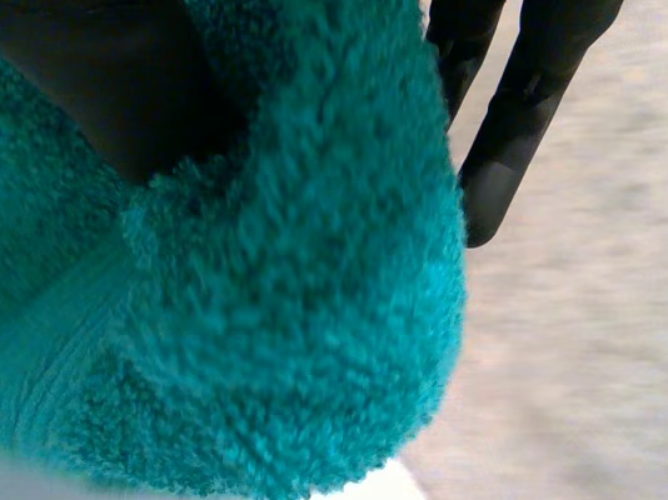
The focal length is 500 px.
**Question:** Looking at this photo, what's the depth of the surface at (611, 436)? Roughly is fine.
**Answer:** The camera is separated from the surface at (611, 436) by 52 cm.

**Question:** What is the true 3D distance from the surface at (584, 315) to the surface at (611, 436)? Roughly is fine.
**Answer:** As the crow flies, the surface at (584, 315) to the surface at (611, 436) is 13 cm.

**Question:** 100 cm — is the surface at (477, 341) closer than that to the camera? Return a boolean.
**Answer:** True

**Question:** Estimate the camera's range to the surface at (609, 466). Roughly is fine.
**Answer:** From where the picture was taken, the surface at (609, 466) is about 52 cm away.

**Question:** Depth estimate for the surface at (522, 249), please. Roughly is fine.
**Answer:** The distance between the camera and the surface at (522, 249) comes out to 57 cm.

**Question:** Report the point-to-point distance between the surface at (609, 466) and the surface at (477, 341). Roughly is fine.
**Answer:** A string stretched from the surface at (609, 466) to the surface at (477, 341) would measure 18 cm.

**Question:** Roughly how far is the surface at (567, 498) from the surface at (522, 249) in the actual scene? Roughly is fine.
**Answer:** A string stretched from the surface at (567, 498) to the surface at (522, 249) would measure 27 cm.

